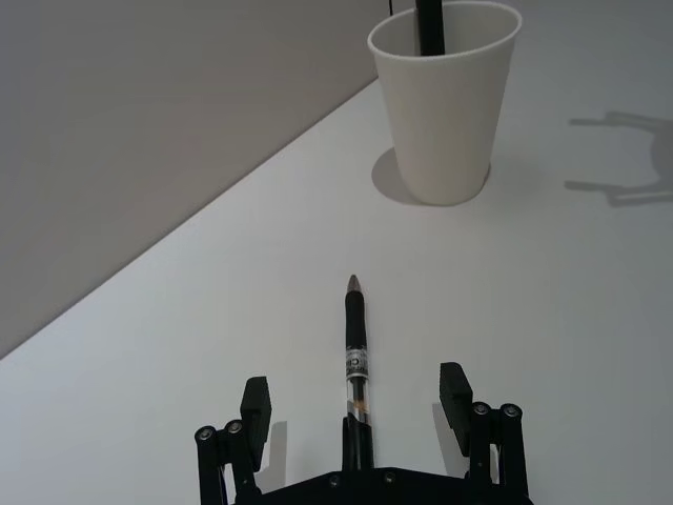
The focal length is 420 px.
Who's closer to the camera, the pen located at x=357, y=341 or the surface at x=175, y=105? pen located at x=357, y=341
Who's closer to the camera, the surface at x=619, y=469 or the cup located at x=444, y=105? surface at x=619, y=469
Who's closer to the camera, the surface at x=435, y=106 or the surface at x=153, y=183? surface at x=435, y=106
